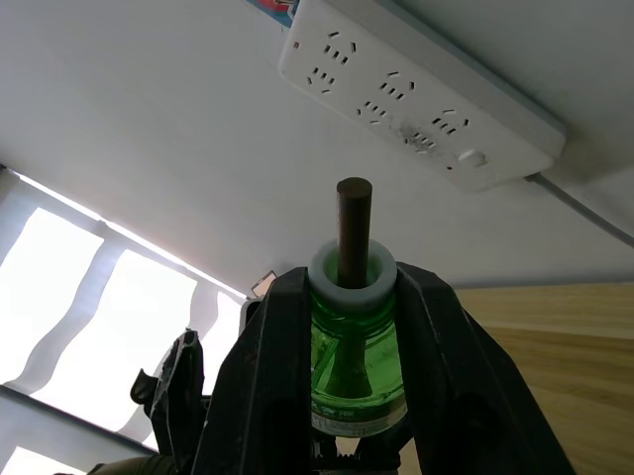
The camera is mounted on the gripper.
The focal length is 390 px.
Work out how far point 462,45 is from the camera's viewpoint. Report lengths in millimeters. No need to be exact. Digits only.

222

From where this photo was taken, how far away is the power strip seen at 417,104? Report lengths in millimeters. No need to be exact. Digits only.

236

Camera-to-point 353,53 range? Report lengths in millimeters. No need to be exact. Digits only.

220

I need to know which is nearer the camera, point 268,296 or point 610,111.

point 268,296

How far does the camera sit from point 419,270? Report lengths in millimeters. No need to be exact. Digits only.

92

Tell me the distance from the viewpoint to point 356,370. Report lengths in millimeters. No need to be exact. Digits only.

97

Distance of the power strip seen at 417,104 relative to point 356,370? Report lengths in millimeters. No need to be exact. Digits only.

188

